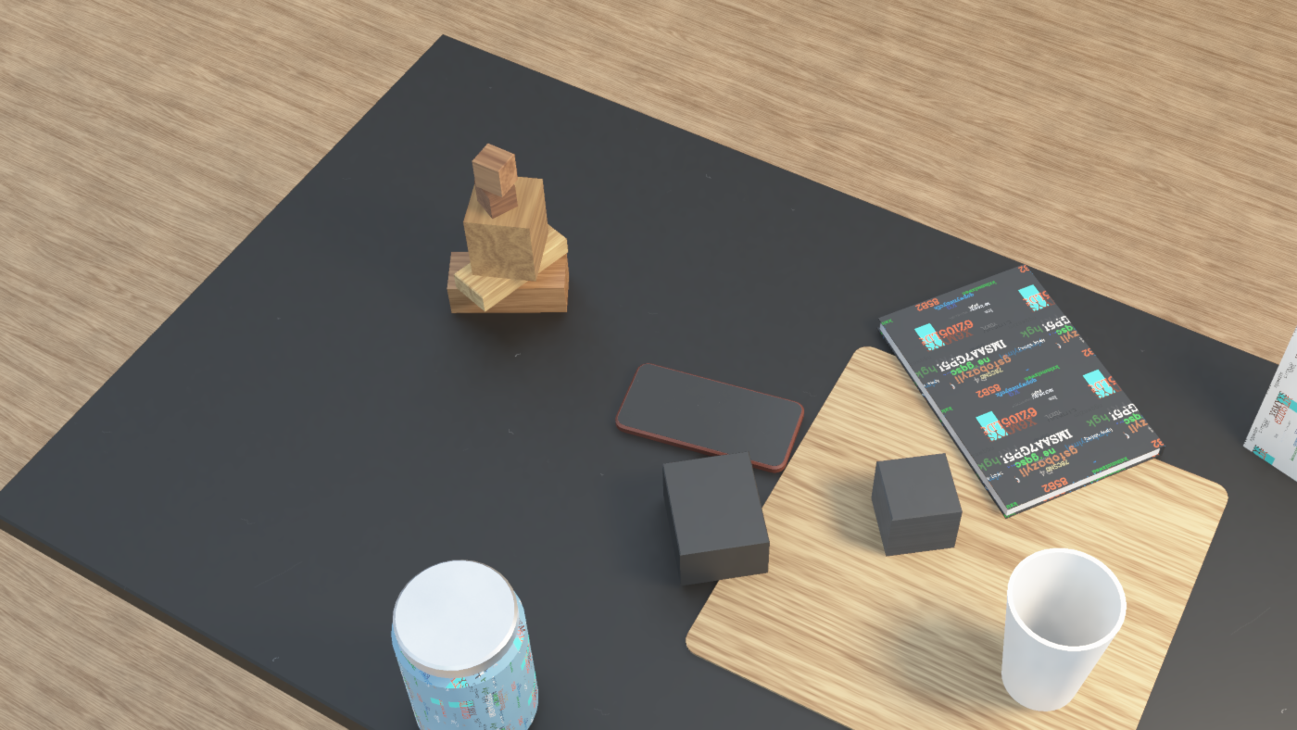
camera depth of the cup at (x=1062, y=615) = 1.17m
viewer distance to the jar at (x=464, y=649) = 1.07m
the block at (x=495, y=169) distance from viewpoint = 1.28m
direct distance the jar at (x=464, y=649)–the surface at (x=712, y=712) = 0.21m
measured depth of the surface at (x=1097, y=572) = 1.12m
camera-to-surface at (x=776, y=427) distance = 1.32m
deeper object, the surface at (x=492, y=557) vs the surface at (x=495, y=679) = The surface at (x=492, y=557)
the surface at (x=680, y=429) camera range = 1.32m
